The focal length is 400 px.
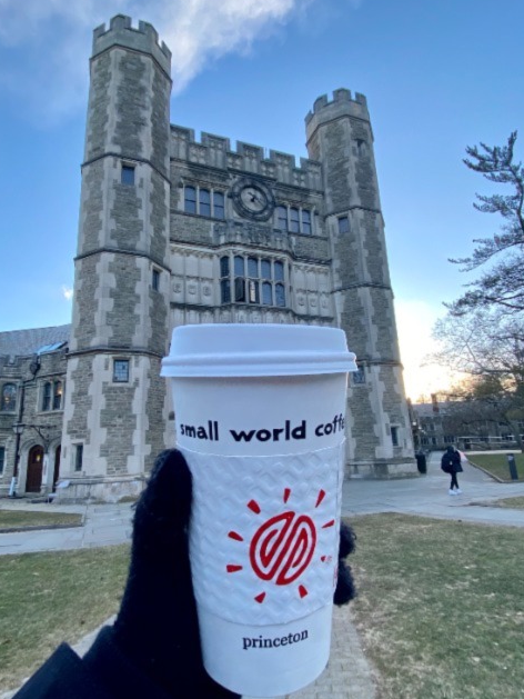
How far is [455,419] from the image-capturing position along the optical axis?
146 ft

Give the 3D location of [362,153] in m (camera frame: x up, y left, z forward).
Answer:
(10.12, -5.19, 20.93)

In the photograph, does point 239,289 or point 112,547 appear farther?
point 239,289

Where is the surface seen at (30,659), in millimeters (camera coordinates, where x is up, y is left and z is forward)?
(-2207, 1652, 2785)

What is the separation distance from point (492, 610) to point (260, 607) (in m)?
3.54

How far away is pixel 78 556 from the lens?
244 inches

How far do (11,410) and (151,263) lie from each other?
11.6m

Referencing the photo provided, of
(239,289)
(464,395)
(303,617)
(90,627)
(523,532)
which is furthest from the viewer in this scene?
(464,395)

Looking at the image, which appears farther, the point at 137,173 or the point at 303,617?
the point at 137,173

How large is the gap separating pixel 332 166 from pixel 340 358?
22.6 metres

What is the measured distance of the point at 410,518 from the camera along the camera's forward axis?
820 cm

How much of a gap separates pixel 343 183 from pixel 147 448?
52.5 feet

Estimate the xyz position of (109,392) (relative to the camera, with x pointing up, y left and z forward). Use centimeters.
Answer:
(-144, 510, 1324)

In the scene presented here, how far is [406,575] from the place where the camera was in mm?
4503

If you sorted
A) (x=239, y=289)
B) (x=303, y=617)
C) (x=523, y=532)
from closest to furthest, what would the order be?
(x=303, y=617)
(x=523, y=532)
(x=239, y=289)

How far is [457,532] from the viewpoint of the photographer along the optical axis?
654cm

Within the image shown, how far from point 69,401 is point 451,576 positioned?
1241 centimetres

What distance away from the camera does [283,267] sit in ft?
61.3

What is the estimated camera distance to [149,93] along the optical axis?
16310 mm

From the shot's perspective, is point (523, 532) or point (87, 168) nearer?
point (523, 532)

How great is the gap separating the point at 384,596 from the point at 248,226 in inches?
672

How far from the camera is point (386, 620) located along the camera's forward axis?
131 inches

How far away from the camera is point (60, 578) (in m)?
4.94
